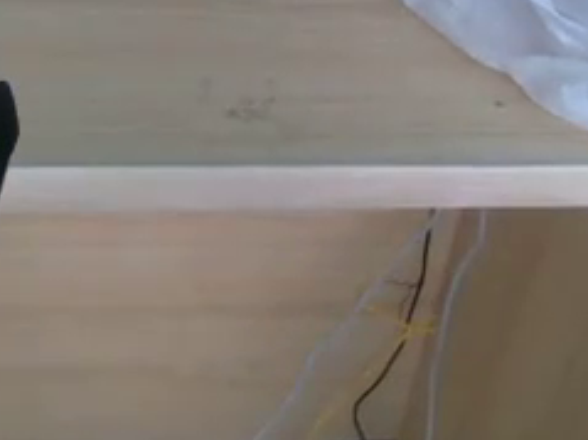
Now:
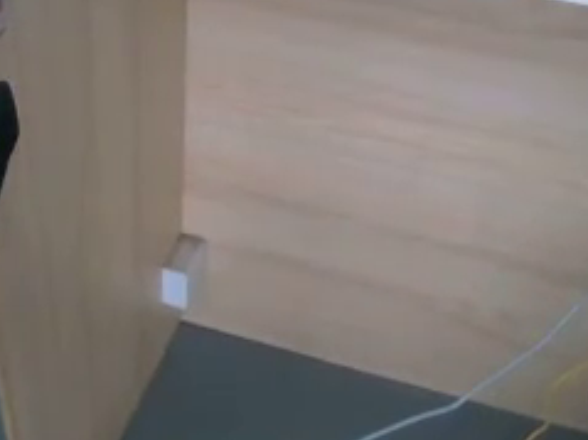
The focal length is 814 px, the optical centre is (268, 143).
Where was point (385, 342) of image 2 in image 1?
[134, 422]
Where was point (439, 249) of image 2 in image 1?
[162, 318]
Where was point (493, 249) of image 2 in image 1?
[220, 303]
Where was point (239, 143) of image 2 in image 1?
out of view
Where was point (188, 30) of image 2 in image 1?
out of view
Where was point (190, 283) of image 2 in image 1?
out of view
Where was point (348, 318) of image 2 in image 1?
[85, 410]
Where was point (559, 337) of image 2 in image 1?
[312, 369]
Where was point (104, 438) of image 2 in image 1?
out of view
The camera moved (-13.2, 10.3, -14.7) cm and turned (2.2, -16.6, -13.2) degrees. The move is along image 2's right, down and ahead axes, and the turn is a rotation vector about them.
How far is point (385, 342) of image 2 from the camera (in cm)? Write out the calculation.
Same point in image 1: (134, 422)
Lens distortion: small
Corrected for the turn = (134, 422) rotated by (-2.2, 16.6, 13.2) degrees = (305, 441)
Shift in y = 441 − 342 = 99 px
Pixels from centre = 441 − 143 = 298 px
Depth = (focal length × move down − pixels from centre × move ahead) ÷ shift = (814 × 10.3 − 298 × (-14.7)) ÷ 99 = (8384.2 − (-4380.6)) ÷ 99 = 12764.8 ÷ 99 = 128.9 cm
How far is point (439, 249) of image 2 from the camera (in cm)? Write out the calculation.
Same point in image 1: (162, 318)
Lens distortion: small
Corrected for the turn = (162, 318) rotated by (-2.2, 16.6, 13.2) degrees = (356, 349)
Shift in y = 349 − 249 = 100 px
Pixels from centre = 349 − 143 = 206 px
Depth = (focal length × move down − pixels from centre × move ahead) ÷ shift = (814 × 10.3 − 206 × (-14.7)) ÷ 100 = (8384.2 − (-3028.2)) ÷ 100 = 11412.4 ÷ 100 = 114.1 cm
